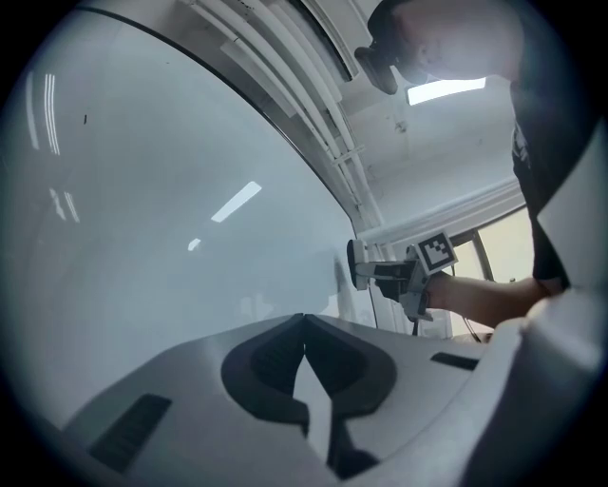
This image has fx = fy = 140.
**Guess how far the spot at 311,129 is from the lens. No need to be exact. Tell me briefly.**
Looking through the camera, the spot at 311,129 is about 114 centimetres away.

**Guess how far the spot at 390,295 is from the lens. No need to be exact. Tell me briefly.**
Looking through the camera, the spot at 390,295 is about 29 centimetres away.

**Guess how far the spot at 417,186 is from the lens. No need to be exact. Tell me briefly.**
Looking through the camera, the spot at 417,186 is about 200 centimetres away.

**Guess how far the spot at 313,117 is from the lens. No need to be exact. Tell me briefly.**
Looking through the camera, the spot at 313,117 is about 105 centimetres away.

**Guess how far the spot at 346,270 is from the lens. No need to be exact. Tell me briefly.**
Looking through the camera, the spot at 346,270 is about 37 centimetres away.

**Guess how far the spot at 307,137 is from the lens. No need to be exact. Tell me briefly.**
Looking through the camera, the spot at 307,137 is about 173 centimetres away.

